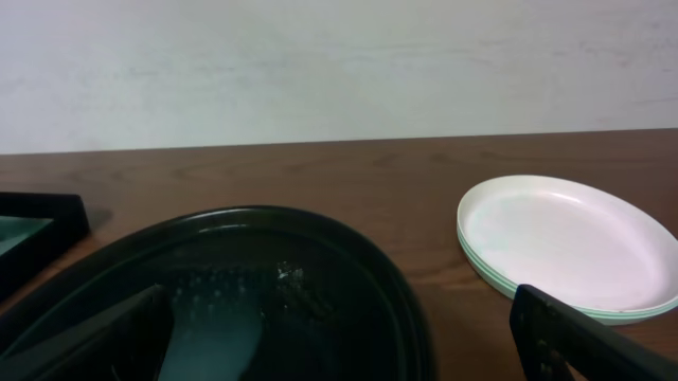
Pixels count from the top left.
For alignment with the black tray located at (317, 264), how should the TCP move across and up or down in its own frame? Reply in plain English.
The in-plane displacement from the gripper axis to the black tray located at (317, 264) amounts to 0.8 inches left and 5.6 inches down.

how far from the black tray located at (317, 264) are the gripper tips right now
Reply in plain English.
Measured from the fingertips, the black tray located at (317, 264) is 10.0 inches away.

